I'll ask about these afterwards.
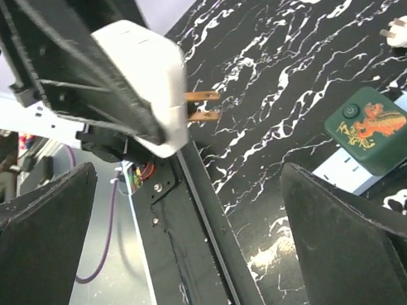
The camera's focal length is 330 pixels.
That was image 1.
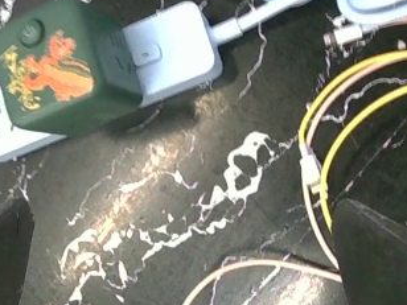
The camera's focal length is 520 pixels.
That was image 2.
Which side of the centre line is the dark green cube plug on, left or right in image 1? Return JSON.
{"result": "right"}

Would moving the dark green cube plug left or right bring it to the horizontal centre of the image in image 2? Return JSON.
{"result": "right"}

